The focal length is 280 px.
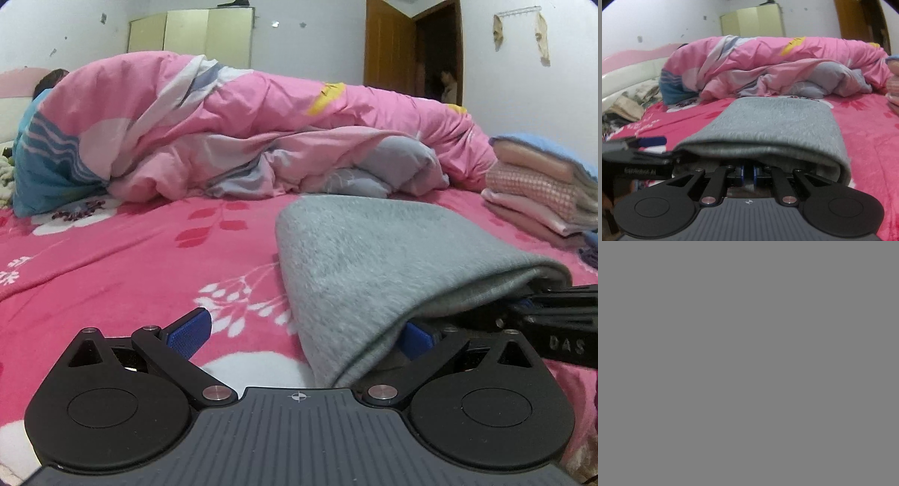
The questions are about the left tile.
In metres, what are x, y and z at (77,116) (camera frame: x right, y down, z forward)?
(-0.393, -0.229, 0.335)

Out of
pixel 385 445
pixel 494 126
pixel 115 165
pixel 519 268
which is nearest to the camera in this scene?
pixel 385 445

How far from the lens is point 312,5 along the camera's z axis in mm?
1983

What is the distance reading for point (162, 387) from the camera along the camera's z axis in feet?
0.190

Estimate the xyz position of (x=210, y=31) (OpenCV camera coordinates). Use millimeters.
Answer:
(-718, -1710, 1666)

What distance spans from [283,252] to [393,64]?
270.4 cm

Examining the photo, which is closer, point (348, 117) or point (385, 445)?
point (385, 445)

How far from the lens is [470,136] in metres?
0.740

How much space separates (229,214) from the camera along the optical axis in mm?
467

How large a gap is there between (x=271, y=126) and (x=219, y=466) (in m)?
0.589

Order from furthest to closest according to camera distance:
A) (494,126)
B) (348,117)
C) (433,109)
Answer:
(494,126) > (433,109) > (348,117)

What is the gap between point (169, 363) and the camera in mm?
69

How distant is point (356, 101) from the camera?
63.5 cm

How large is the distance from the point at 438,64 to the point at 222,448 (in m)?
3.109

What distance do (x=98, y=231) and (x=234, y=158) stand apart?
0.297 metres

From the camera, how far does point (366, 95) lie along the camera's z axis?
26.30 inches

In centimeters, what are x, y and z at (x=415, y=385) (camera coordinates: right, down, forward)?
(3.0, 3.6, 6.1)

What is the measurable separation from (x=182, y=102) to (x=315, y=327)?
481 millimetres

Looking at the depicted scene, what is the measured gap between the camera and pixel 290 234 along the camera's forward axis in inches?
10.13

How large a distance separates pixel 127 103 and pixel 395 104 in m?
0.677

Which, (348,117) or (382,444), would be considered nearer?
(382,444)

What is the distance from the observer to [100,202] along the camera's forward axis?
19.16 inches
